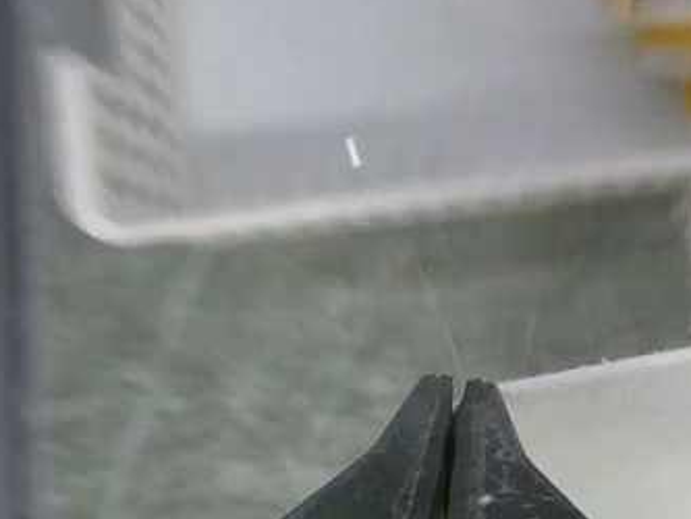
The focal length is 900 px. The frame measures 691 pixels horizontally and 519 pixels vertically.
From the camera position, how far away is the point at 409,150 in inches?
15.04

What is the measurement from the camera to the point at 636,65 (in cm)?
36.7

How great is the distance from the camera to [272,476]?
38.1cm

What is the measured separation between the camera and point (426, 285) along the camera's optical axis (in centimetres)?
37.7

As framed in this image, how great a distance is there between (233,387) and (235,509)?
0.051 meters

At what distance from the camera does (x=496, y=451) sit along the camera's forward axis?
105 millimetres

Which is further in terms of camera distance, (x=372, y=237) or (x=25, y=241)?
(x=25, y=241)

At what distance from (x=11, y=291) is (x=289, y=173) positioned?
5.58 inches

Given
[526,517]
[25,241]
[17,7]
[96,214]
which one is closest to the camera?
[526,517]

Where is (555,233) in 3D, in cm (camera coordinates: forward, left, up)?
(37.0, -8.9, 1.1)

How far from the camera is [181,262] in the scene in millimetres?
398

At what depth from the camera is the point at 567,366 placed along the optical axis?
363 millimetres

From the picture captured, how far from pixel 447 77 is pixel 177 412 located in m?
0.181

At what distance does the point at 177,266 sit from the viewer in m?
0.398

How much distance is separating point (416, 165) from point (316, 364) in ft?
0.307

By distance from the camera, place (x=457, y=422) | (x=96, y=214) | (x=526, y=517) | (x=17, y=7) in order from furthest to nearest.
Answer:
1. (x=17, y=7)
2. (x=96, y=214)
3. (x=457, y=422)
4. (x=526, y=517)

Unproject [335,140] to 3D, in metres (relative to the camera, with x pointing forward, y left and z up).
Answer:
(0.389, 0.003, 0.050)

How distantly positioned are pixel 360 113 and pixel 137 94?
0.088m

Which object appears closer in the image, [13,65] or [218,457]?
[218,457]

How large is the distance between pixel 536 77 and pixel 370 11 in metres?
0.077

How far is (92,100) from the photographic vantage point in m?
0.330

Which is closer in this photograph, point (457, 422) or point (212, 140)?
point (457, 422)

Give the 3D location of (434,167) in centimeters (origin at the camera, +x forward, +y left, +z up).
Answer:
(37.9, -3.9, 3.9)
